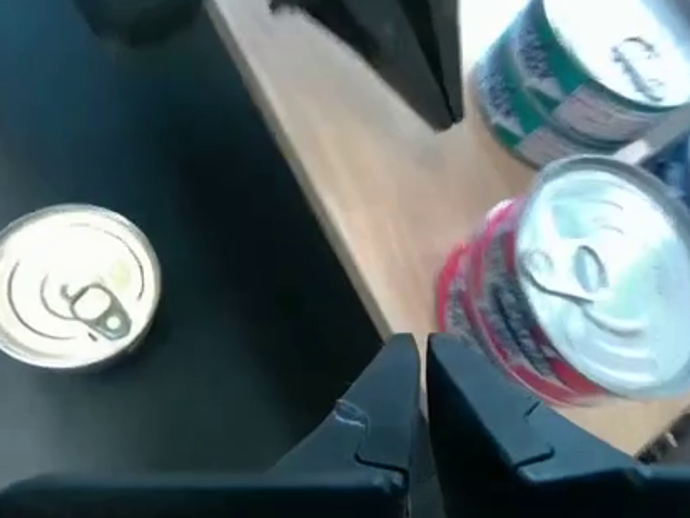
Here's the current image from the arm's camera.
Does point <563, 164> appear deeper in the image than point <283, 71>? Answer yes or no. No
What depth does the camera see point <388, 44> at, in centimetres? About 19.0 centimetres
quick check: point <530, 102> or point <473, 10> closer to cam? Point <530, 102>
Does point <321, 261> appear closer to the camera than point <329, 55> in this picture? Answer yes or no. No
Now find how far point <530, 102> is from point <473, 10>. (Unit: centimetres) About 9.8 centimetres
